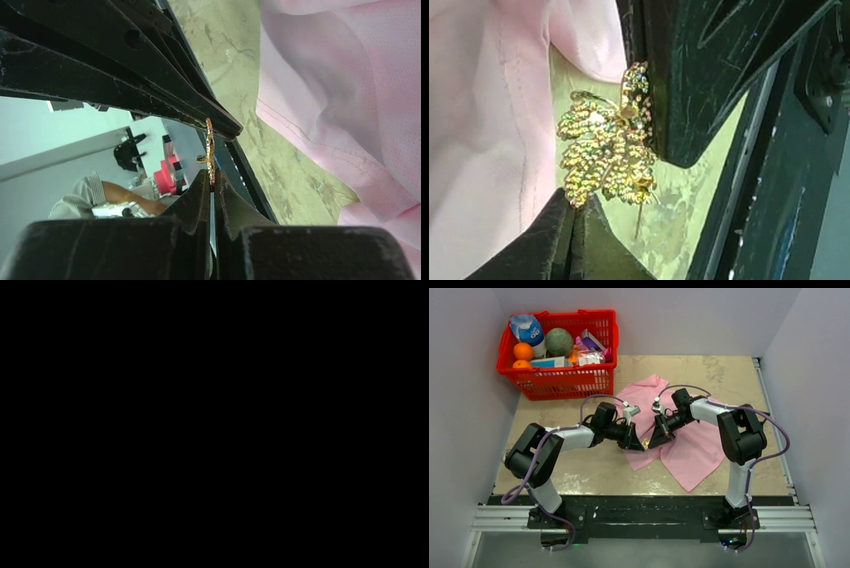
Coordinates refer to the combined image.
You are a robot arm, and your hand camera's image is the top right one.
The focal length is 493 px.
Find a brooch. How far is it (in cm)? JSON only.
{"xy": [607, 152], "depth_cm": 12.7}
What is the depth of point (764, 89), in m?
0.37
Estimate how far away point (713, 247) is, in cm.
31.7
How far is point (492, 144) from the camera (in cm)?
18.8
